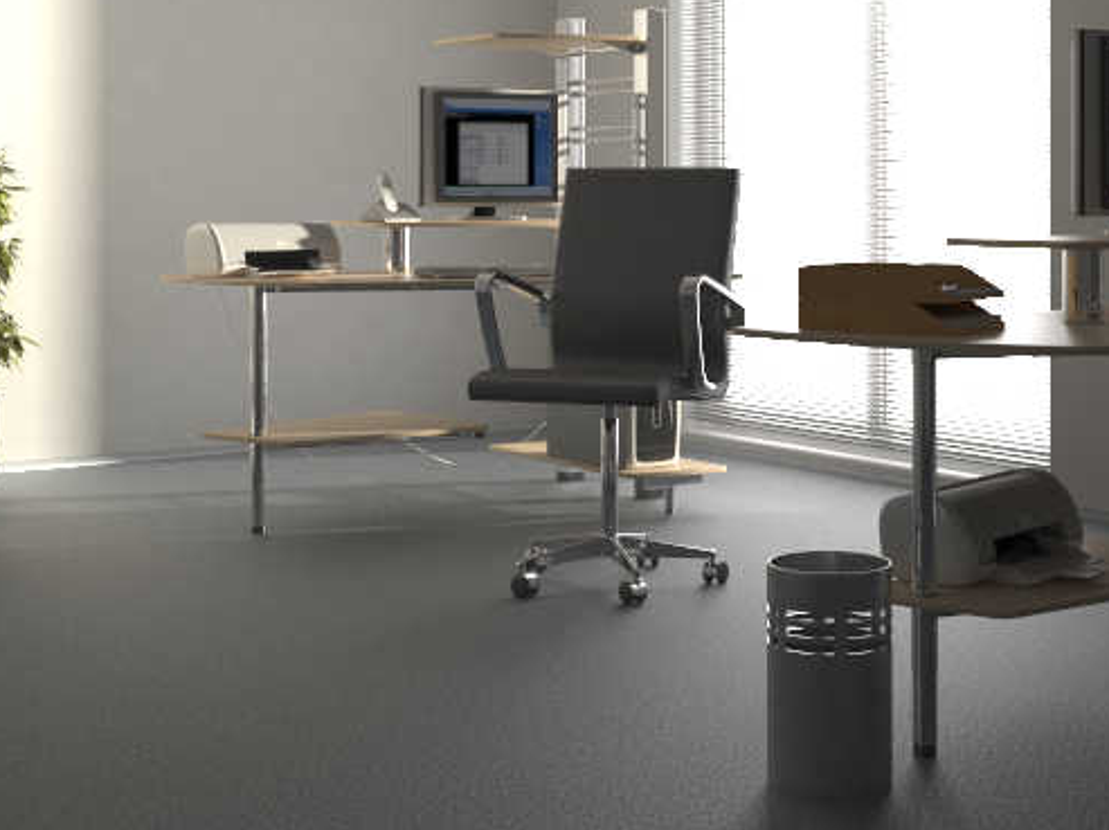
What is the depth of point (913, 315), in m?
3.627
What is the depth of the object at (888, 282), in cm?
365.7
